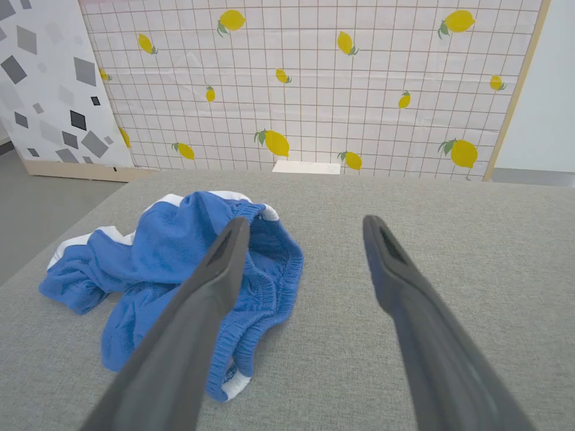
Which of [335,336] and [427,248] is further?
[427,248]

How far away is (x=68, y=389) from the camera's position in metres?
0.215

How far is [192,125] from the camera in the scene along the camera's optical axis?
98.9 centimetres

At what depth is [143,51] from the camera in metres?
0.870

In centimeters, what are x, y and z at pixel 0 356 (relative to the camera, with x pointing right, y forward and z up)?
(-24.0, 24.1, -11.9)

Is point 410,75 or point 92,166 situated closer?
point 410,75

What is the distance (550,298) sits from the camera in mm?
250

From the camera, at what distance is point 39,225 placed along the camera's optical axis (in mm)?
1028

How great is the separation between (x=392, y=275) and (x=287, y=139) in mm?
906

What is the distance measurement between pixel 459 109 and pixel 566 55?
1.316 ft

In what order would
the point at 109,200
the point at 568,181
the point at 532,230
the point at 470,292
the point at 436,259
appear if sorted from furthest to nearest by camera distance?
the point at 568,181 > the point at 109,200 > the point at 532,230 > the point at 436,259 > the point at 470,292

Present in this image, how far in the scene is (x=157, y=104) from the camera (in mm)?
966

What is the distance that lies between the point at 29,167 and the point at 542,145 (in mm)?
2042

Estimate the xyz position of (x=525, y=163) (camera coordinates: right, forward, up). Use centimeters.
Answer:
(86.5, 102.3, 19.1)

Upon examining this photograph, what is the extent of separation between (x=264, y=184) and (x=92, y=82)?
888 millimetres

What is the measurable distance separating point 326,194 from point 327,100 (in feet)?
1.819

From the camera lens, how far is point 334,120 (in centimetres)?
89.1

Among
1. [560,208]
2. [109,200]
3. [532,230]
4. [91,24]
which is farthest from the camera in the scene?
[91,24]

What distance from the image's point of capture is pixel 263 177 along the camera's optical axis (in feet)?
1.544

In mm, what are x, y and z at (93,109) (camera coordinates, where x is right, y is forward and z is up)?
(-684, 1016, 374)

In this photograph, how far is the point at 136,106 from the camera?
986mm

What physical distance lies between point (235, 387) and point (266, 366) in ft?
0.082

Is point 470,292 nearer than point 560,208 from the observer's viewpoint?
Yes
